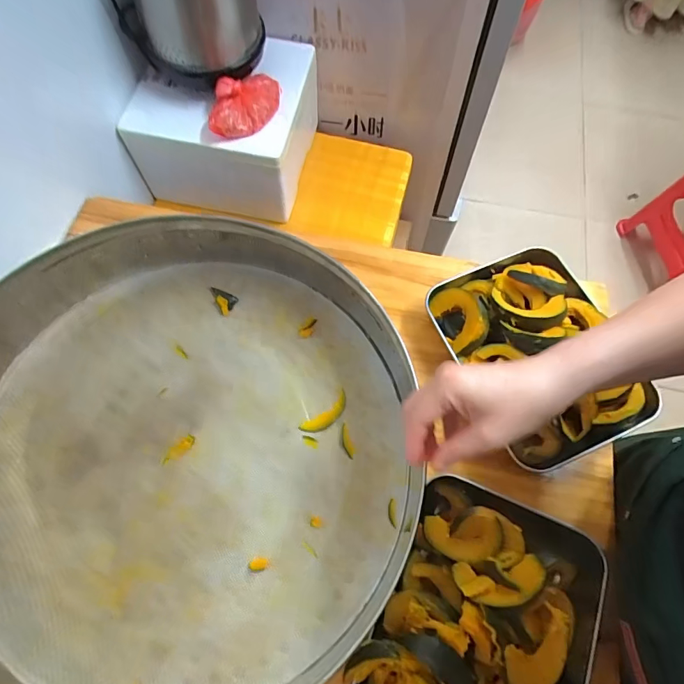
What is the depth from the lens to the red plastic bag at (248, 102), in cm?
68.4
